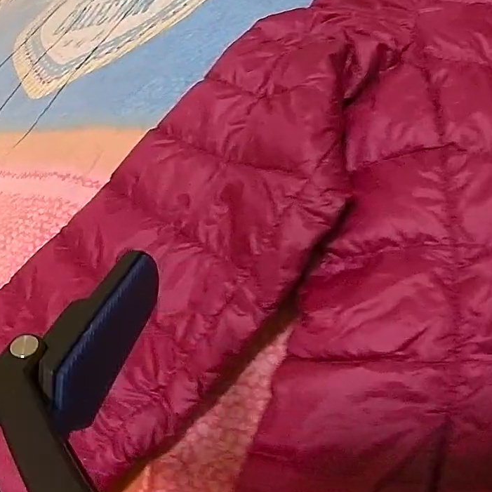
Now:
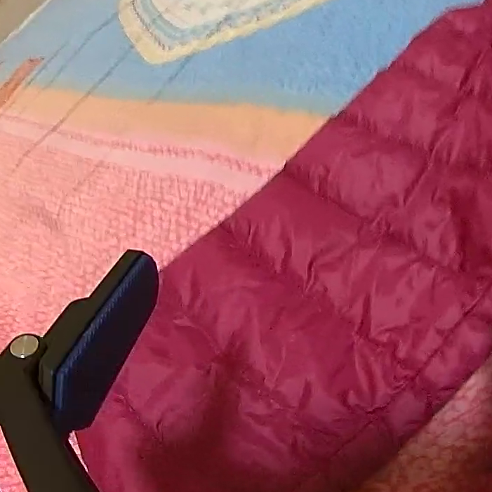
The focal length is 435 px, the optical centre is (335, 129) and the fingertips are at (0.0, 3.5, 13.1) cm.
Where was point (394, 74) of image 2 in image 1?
[202, 85]
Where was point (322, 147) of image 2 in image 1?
[137, 158]
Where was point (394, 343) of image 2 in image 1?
[174, 328]
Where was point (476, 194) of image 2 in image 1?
[243, 188]
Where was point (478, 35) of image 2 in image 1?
[288, 39]
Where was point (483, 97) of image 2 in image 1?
[269, 97]
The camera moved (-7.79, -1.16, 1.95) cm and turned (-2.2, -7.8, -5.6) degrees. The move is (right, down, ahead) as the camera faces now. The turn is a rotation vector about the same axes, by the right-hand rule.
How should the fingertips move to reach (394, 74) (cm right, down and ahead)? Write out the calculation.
In image 1: (202, 85)
Lens distortion: small
Without the rotation = (202, 85) rotated by (2.2, 7.8, 5.6) degrees = (269, 60)
Disparity in x = 269 - 394 = -125 px
Pixels from centre = 269 - 335 = -66 px
Depth = (focal length * move right - pixels from centre * move ahead) / disparity = (435 * (-7.79) - (-66) * 1.95) / (-125) = (-3388.65 - (-128.7)) / (-125) = -3259.95 / (-125) = 26.1 cm
Right of the camera = (x - centre x) * depth / focal length = (394 - 335) * 26.1 / 435 = 3.5 cm
Down from the camera = (y - centre y) * depth / focal length = (74 - 129) * 26.1 / 435 = -3.3 cm
From the fingertips = (right, down, depth) - fingertips = (3.5, -3.3, 26.1) - (0.0, 3.5, 13.1) = (3.5, -6.8, 13.0) cm
Would closing now pinch that exact spot? no
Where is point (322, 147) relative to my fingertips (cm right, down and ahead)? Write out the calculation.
In image 1: (137, 158)
Lens distortion: too large to triangulate
Depth ~ 23.5 cm
Right of the camera = (x - centre x) * depth / focal length = (322 - 335) * 23.5 / 435 = -0.7 cm
Down from the camera = (y - centre y) * depth / focal length = (147 - 129) * 23.5 / 435 = 1.0 cm
From the fingertips = (right, down, depth) - fingertips = (-0.7, 1.0, 23.5) - (0.0, 3.5, 13.1) = (-0.7, -2.5, 10.4) cm
Would closing now pinch that exact spot? no
